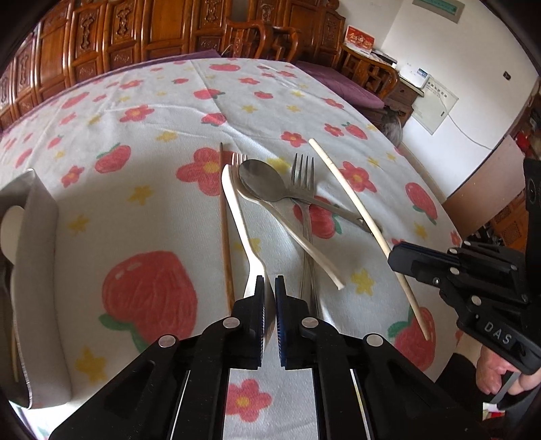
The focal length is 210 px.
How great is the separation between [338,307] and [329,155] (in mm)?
197

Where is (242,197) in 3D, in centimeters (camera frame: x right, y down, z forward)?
(-2.6, -3.1, 19.0)

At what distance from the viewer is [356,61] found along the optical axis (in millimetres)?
938

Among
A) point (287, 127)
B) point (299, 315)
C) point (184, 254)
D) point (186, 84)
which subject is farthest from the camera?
point (186, 84)

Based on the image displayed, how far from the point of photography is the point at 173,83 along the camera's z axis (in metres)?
0.301

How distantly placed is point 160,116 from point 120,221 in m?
0.179

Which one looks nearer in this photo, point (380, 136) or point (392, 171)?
point (392, 171)

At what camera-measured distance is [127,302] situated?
0.120 metres

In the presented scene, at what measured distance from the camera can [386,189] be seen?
258 millimetres

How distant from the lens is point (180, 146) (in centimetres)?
20.9

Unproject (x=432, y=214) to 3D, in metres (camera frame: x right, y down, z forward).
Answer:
(0.270, -0.026, 0.267)

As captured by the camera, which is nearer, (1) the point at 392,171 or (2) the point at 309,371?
(2) the point at 309,371

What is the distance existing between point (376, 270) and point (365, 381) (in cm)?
15.0

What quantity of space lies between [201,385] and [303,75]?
0.642 metres

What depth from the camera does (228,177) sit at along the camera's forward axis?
0.170m

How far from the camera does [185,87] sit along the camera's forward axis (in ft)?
0.967

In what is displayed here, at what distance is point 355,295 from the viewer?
0.541ft
